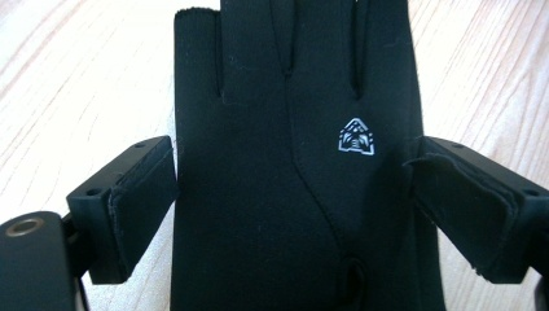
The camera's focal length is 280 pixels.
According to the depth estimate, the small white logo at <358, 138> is 11.2 cm from the camera.
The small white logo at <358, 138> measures 1.3 cm across.
